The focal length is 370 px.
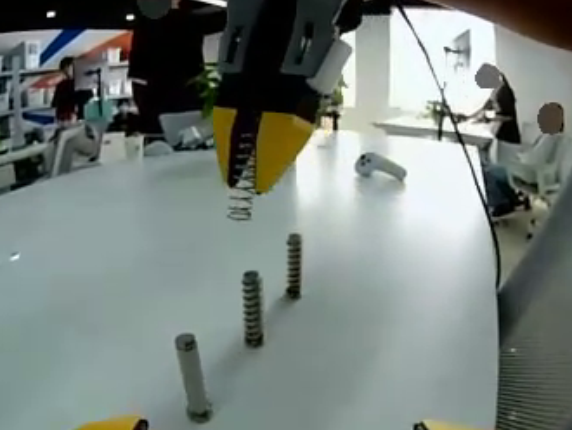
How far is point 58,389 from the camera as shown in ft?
0.67

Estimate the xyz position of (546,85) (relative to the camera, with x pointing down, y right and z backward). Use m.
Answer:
(-1.802, 3.384, -3.721)

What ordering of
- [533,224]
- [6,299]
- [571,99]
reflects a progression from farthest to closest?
[571,99] > [533,224] > [6,299]

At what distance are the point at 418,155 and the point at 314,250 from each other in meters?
0.98

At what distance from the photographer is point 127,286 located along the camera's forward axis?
0.35 meters

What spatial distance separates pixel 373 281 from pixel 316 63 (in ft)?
0.80

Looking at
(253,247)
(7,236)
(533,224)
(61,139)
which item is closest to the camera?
(253,247)

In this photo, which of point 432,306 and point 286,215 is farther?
point 286,215

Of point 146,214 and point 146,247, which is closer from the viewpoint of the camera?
point 146,247

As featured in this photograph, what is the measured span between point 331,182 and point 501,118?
3.33 metres

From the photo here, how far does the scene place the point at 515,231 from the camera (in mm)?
2821

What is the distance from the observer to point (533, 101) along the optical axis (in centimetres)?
386.2

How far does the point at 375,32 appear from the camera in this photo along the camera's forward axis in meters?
5.00

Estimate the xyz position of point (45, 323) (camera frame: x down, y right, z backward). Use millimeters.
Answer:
(96, -227, -282)

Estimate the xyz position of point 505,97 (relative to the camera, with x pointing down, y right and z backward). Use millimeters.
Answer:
(-1272, 2247, -3190)

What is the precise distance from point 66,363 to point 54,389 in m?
0.03

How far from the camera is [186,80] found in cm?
156.8

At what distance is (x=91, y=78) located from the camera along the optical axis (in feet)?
11.58

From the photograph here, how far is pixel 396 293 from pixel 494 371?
131 millimetres

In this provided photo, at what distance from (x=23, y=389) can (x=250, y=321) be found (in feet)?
0.61

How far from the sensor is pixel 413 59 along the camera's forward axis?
4596mm

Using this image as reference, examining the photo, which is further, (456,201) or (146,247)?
(456,201)

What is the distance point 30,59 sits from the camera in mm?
3998
